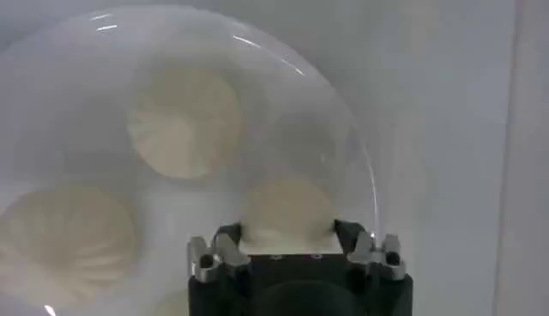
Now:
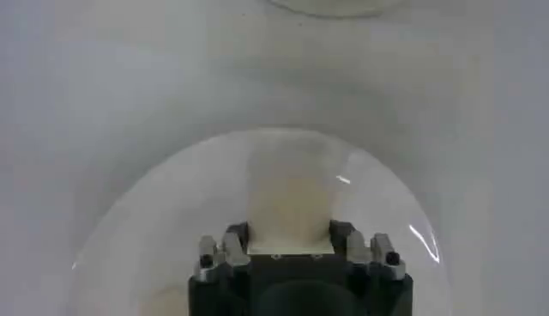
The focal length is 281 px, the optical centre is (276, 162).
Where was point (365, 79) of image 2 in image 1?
out of view
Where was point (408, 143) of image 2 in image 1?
[339, 55]
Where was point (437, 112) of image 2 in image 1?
[372, 27]
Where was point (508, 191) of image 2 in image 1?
[444, 117]
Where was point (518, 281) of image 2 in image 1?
[451, 209]
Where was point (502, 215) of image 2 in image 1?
[437, 140]
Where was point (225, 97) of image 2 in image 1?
out of view
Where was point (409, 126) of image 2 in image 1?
[341, 37]
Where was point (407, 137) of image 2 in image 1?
[339, 49]
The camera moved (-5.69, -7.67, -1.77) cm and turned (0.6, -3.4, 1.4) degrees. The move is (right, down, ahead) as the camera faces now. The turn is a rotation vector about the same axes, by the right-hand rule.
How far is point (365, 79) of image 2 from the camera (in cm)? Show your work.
In image 1: out of view, so can't triangulate
Depth by eye: about 25.9 cm
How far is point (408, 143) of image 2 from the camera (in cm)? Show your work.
In image 1: (339, 55)
Lens distortion: small
Corrected for the turn = (339, 55) rotated by (-0.6, 3.4, -1.4) degrees = (354, 55)
Shift in y = 55 - 143 = -88 px
Pixels from centre = 55 - 162 = -107 px
Depth = (focal length * move down - pixels from centre * move ahead) / shift = (281 * (-7.67) - (-107) * (-1.77)) / (-88) = (-2155.27 - 189.39) / (-88) = -2344.66 / (-88) = 26.6 cm
